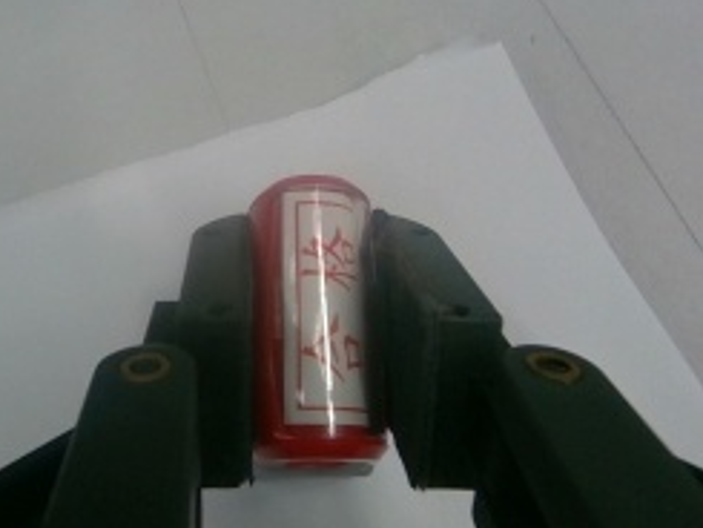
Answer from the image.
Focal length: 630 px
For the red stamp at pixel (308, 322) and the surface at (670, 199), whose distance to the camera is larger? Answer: The surface at (670, 199).
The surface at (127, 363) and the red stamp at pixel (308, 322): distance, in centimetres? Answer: 2.8 cm.
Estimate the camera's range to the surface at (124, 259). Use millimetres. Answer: 131 mm.
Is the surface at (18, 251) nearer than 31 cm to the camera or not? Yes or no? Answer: Yes.
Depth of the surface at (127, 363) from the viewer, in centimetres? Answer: 6.8 cm.
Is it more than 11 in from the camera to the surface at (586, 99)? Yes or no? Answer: No.
